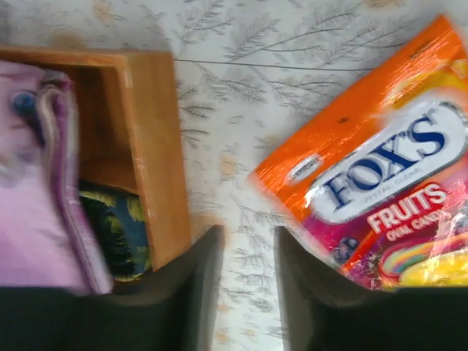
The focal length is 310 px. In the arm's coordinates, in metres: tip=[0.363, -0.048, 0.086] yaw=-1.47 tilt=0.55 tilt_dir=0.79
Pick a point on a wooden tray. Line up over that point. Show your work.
Wooden tray: pixel (111, 90)
Spot straight below the gripper: (281, 186)
Gap right in the picture ≈ -0.148 m
Gap up in the picture ≈ 0.049 m
Picture right, in the arm's axes = (cos(yaw), sin(yaw)) = (cos(-1.47), sin(-1.47)) = (0.101, -0.995)
Picture up, in the arm's axes = (-sin(yaw), cos(yaw)) = (0.995, 0.101)
Move = gap right × picture right + gap up × picture up = -0.148 × (0.101, -0.995) + 0.049 × (0.995, 0.101) = (0.034, 0.152) m
Goal = tip + move = (0.363, -0.048) + (0.034, 0.152) = (0.397, 0.104) m
Length of the move = √(0.034² + 0.152²) = 0.156 m
Lined up to begin with (within 0.02 m)? 0.156 ≥ 0.02, so no
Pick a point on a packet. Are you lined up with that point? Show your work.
Packet: pixel (392, 177)
Spot straight below the gripper: (281, 186)
Gap right in the picture ≈ 0.063 m
Gap up in the picture ≈ 0.018 m
Picture right, in the arm's axes = (cos(yaw), sin(yaw)) = (cos(-1.47), sin(-1.47)) = (0.101, -0.995)
Picture up, in the arm's axes = (-sin(yaw), cos(yaw)) = (0.995, 0.101)
Move = gap right × picture right + gap up × picture up = 0.063 × (0.101, -0.995) + 0.018 × (0.995, 0.101) = (0.024, -0.061) m
Goal = tip + move = (0.363, -0.048) + (0.024, -0.061) = (0.387, -0.109) m
Length of the move = √(0.024² + (-0.061)²) = 0.066 m
Lined up (within 0.02 m)? 0.066 ≥ 0.02, so no
